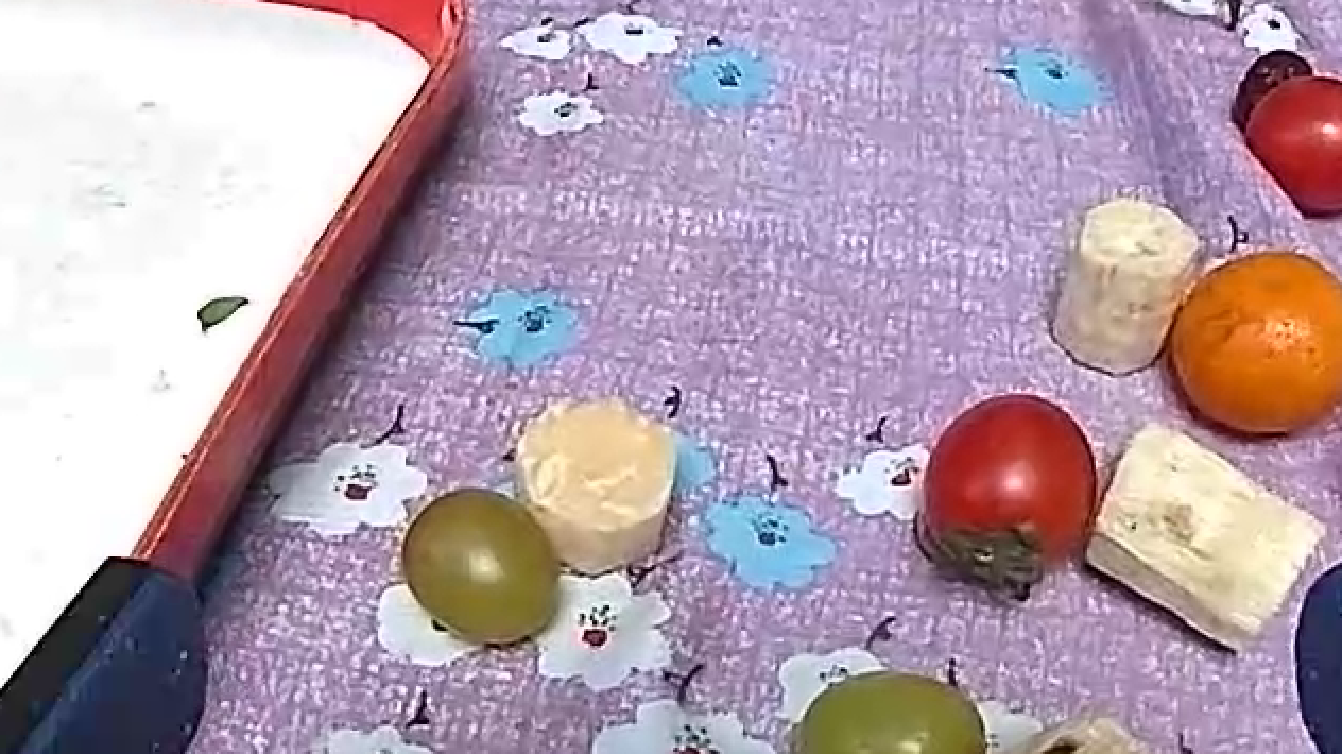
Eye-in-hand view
1. If I flick the orange seen at (x=1262, y=345) sideways toward whichever left-or-right border of the image is closest, does it go right or left?
right
2. Which side of the frame, left or right, would you cut away to lose the orange seen at (x=1262, y=345) while keeping the red tomato seen at (x=1003, y=508)?
right
